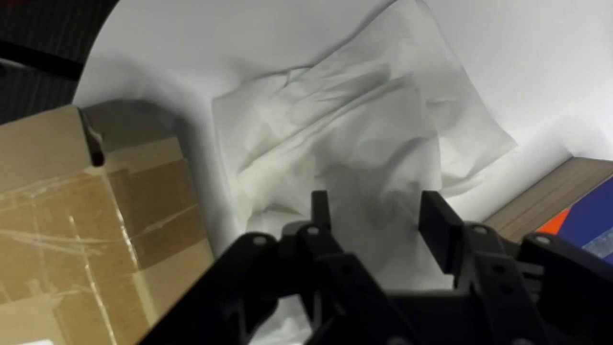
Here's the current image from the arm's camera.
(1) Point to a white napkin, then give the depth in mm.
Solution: (335,129), 194 millimeters
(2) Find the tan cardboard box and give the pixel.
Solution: (96,230)
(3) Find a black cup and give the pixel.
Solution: No black cup in view.
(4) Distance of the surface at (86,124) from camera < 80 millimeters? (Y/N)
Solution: N.
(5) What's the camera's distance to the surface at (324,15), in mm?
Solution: Roughly 212 millimeters.
